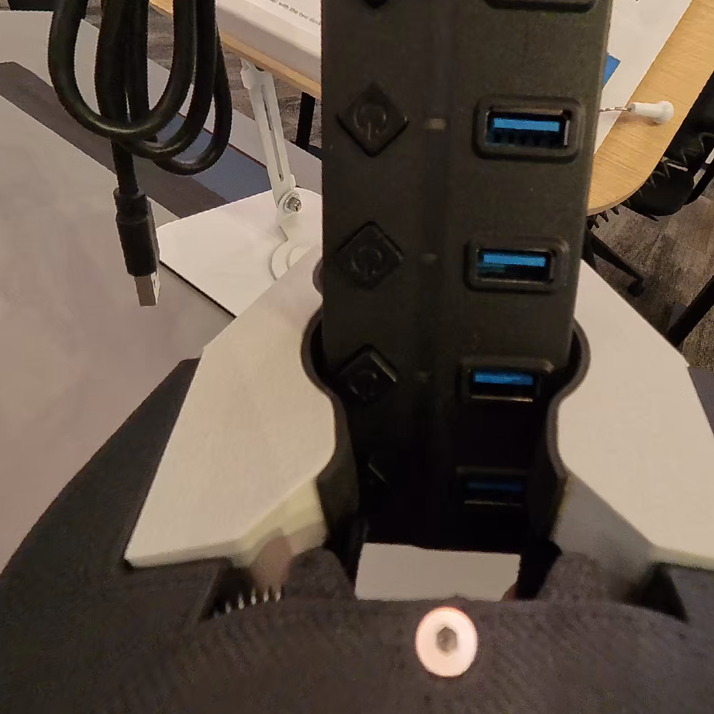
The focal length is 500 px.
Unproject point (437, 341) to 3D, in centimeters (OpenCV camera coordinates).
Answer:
(1.5, -0.4, 8.9)

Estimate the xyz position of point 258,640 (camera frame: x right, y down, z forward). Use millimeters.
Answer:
(-9, 27, 56)

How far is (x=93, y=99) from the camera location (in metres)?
0.52

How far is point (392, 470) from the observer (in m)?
0.10

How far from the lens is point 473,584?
26.1 cm

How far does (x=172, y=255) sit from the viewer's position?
14.99 inches

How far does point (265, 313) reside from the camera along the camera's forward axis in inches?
4.20

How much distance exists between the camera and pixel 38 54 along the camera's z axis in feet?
1.85

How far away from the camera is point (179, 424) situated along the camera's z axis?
0.280ft

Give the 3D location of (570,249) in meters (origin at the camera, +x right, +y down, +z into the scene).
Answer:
(0.036, -0.019, 0.078)

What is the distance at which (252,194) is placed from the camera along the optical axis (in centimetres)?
46.4

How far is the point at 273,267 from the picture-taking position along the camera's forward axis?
38.7 cm
